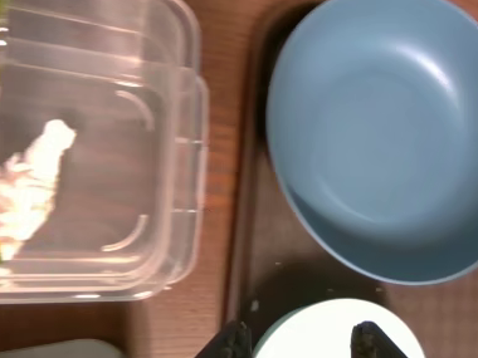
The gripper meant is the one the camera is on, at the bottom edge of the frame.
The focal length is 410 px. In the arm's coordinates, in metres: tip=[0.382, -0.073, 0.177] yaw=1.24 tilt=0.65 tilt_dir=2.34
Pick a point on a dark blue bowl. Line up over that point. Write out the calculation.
Dark blue bowl: pixel (400, 130)
Spot straight below the gripper: (203, 279)
Offset right in the image ≈ 0.149 m
Offset up in the image ≈ 0.116 m
Image right, in the arm's axes = (cos(yaw), sin(yaw)) = (cos(1.24), sin(1.24)) = (0.325, 0.946)
Image up, in the arm's axes = (-sin(yaw), cos(yaw)) = (-0.946, 0.325)
Move = offset right × image right + offset up × image up = 0.149 × (0.325, 0.946) + 0.116 × (-0.946, 0.325) = (-0.061, 0.179) m
New position = tip + move = (0.382, -0.073) + (-0.061, 0.179) = (0.321, 0.106) m
Distance to move = √((-0.061)² + 0.179²) = 0.189 m
Lined up already (within 0.02 m)? 0.189 ≥ 0.02, so no
